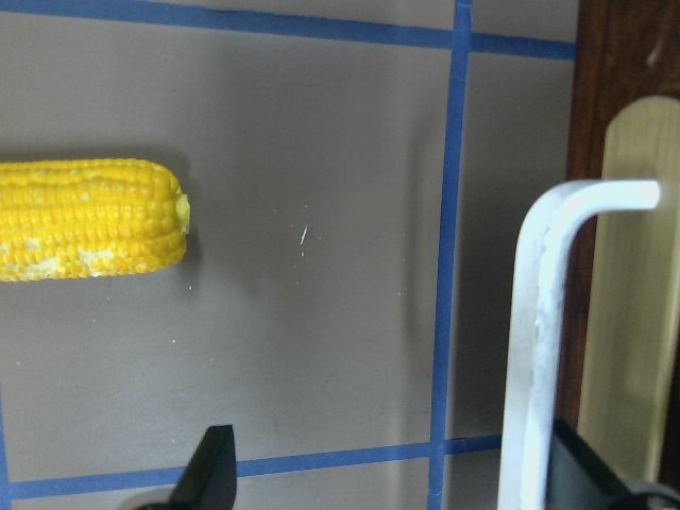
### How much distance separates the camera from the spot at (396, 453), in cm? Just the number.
30.0

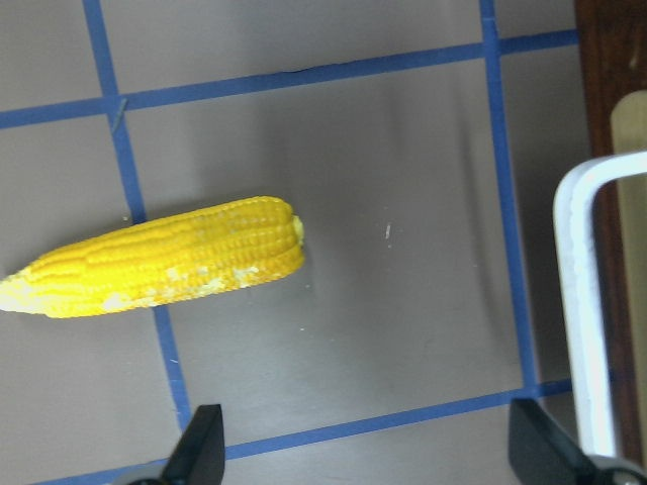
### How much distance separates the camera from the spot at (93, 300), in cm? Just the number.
26.4

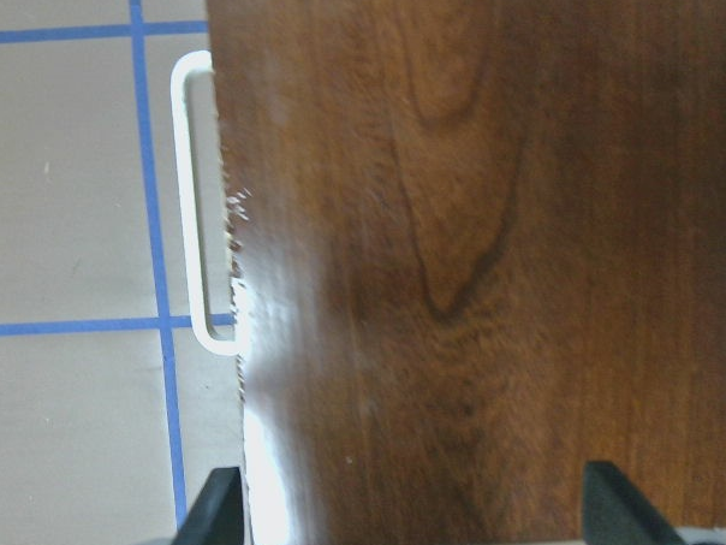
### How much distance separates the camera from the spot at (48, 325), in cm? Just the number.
47.3

